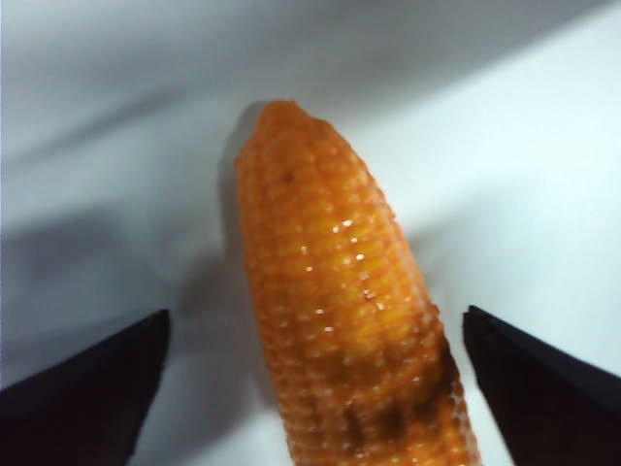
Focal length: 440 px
How far apart sideways are the gripper tips and the corn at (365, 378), and in what direction, in meters? Answer: 0.012 meters right
How far is the corn from where the picture was taken, in meters? Answer: 0.108 meters
